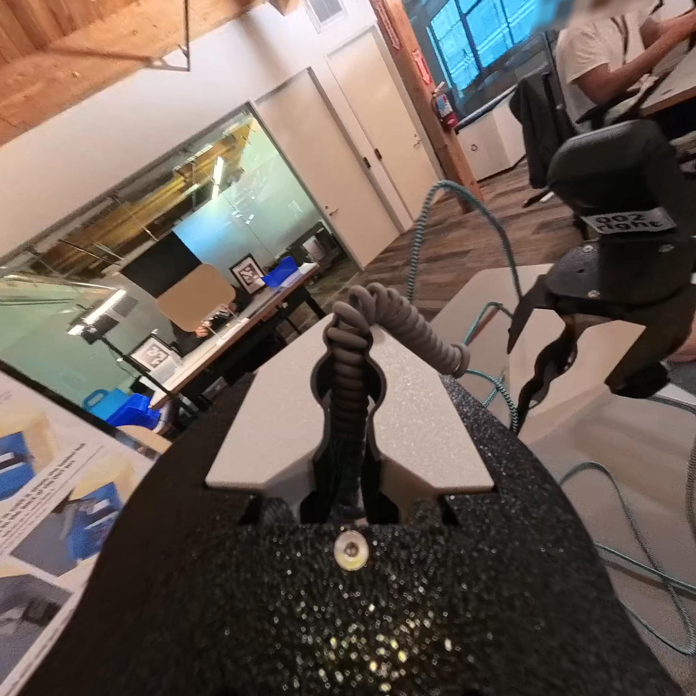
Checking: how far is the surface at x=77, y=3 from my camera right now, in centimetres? 243.3 centimetres, roughly.
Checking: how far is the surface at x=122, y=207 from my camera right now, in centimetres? 321.5 centimetres, roughly.
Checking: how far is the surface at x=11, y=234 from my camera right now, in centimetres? 270.1 centimetres, roughly.
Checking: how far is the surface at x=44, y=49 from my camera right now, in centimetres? 254.7 centimetres, roughly.
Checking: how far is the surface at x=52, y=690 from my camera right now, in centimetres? 3.9 centimetres, roughly.
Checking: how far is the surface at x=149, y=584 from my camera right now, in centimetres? 4.7 centimetres, roughly.
